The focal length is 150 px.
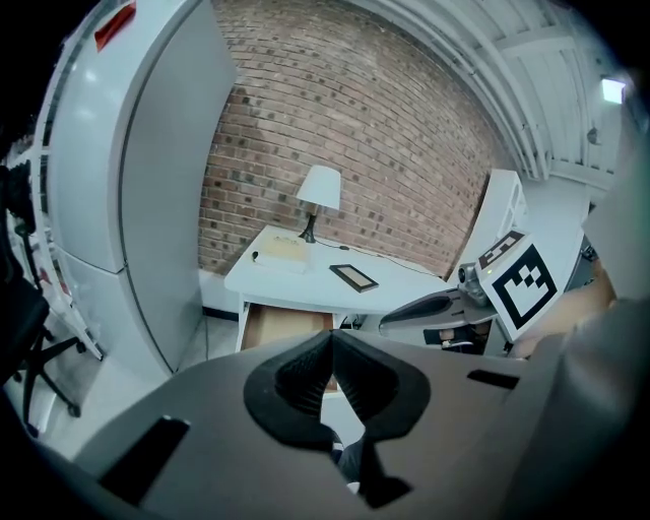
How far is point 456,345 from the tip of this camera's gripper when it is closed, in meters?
0.129

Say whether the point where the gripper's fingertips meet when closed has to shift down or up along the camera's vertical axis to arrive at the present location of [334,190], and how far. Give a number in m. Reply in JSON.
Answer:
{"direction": "up", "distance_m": 0.357}

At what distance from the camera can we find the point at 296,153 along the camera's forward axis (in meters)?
0.720

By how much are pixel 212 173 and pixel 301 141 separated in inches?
19.85

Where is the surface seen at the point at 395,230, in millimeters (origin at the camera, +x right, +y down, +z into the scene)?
(495, -196, 1043)

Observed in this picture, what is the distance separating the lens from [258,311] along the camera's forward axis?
518 mm

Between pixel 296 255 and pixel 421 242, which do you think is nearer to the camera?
pixel 296 255

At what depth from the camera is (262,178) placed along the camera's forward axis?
73.4 centimetres

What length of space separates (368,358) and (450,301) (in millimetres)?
146

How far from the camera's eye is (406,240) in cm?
110.2

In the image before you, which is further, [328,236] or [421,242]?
[421,242]

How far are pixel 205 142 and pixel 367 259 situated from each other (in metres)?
0.998

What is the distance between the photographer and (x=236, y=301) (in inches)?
37.04

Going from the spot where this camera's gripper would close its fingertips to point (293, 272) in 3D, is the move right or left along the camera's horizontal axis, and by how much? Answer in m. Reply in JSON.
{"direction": "left", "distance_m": 0.107}

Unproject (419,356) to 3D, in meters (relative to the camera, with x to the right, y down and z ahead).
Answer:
(0.048, 0.052, 0.064)

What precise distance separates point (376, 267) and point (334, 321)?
37.0 cm

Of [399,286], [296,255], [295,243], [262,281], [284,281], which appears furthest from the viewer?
[399,286]

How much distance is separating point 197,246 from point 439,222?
5.724 ft

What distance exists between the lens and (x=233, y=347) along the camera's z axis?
0.803m

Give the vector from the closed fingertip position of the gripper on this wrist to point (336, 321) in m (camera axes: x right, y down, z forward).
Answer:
(0.026, 0.166, 0.390)

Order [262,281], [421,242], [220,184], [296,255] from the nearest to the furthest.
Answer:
[262,281]
[296,255]
[220,184]
[421,242]

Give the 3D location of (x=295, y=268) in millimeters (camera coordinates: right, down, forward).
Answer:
(-93, 33, 442)

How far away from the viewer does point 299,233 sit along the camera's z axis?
885 millimetres

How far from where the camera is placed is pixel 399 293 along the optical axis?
0.554 meters

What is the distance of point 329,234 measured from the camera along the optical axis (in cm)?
95.0

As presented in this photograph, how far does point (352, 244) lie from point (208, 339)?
44.78 inches

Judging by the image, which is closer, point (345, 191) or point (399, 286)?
point (399, 286)
